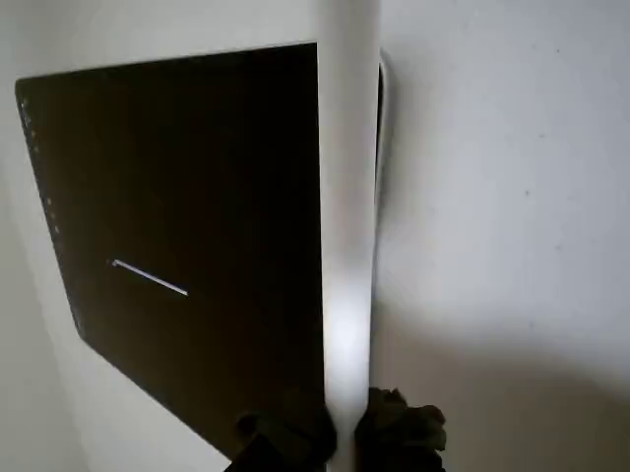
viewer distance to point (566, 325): 11.3 centimeters.
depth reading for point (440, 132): 11.6 centimeters.
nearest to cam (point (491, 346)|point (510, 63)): Point (510, 63).
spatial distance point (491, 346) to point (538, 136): 7.4 centimeters.
